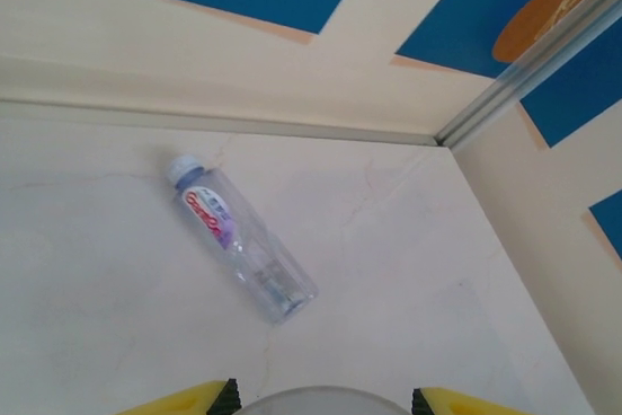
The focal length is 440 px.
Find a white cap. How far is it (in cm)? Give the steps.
Pixel: (184, 164)
Opposite edges: (167, 177), (195, 158)
Size in the image = √((195 - 167)² + (177 - 158)²) = 34 px
Real size ≈ 3.1 cm
Depth = focal length × real size / size in the image = 440 × 3.1 / 34 = 40.1 cm
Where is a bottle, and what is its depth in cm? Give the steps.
Pixel: (239, 237)
Opposite edges: (174, 159), (298, 309)
Size in the image = √((298 - 174)² + (309 - 159)²) = 195 px
Real size ≈ 17.9 cm
Depth = focal length × real size / size in the image = 440 × 17.9 / 195 = 40.4 cm
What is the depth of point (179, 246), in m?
0.414
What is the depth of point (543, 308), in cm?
72.3
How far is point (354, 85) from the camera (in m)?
0.586
